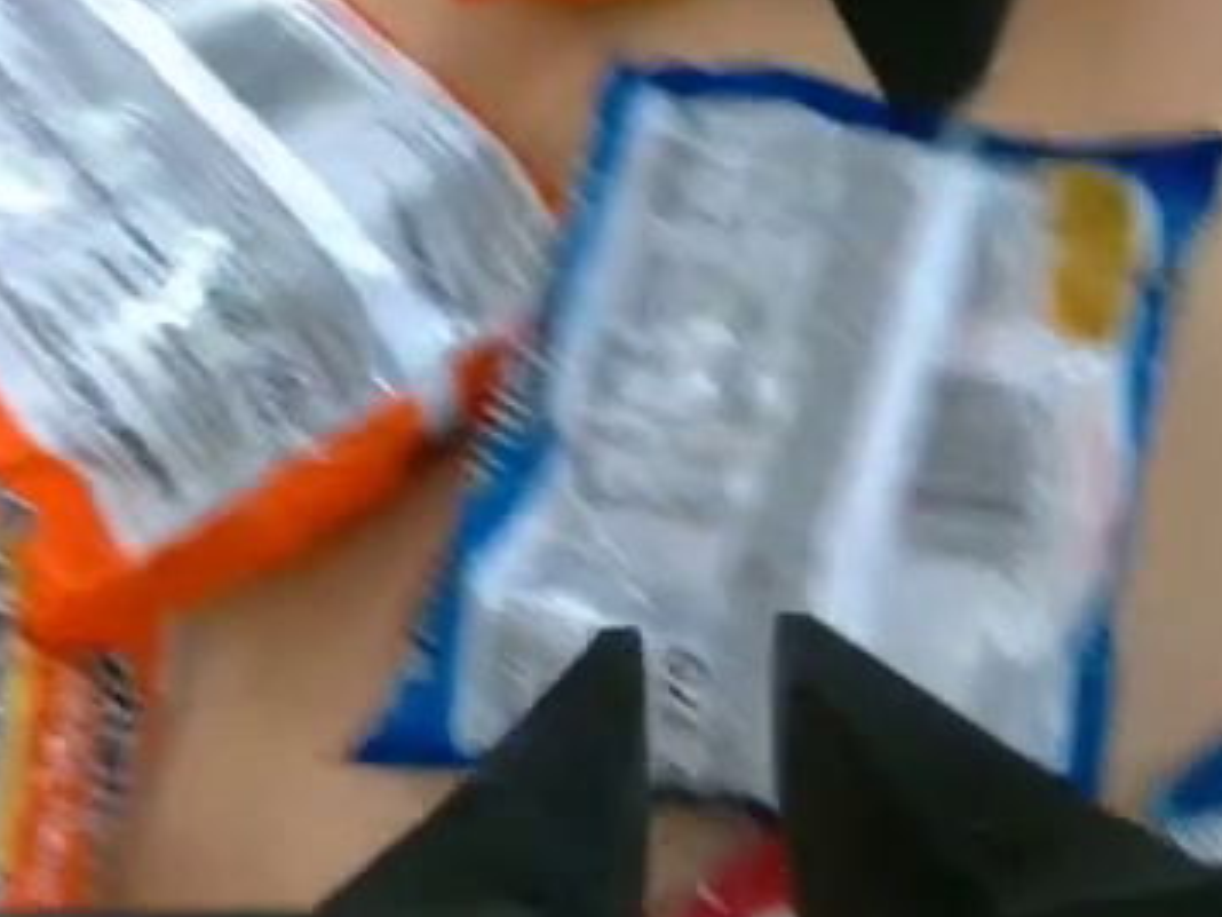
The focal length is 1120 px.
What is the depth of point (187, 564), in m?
0.177
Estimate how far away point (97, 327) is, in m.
0.177
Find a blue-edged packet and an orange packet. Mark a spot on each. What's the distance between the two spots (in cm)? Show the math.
Blue-edged packet: pixel (828, 413), depth ~ 17.0 cm
Orange packet: pixel (180, 231), depth ~ 18.6 cm
Difference across the image ~ 11.0 cm
Depth difference = 18.6 - 17.0 = 1.6 cm
Total distance = sqrt(difference across the image**2 + depth difference**2) = sqrt(11.0**2 + 1.6**2) = 11.1 cm
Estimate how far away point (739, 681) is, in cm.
15.7
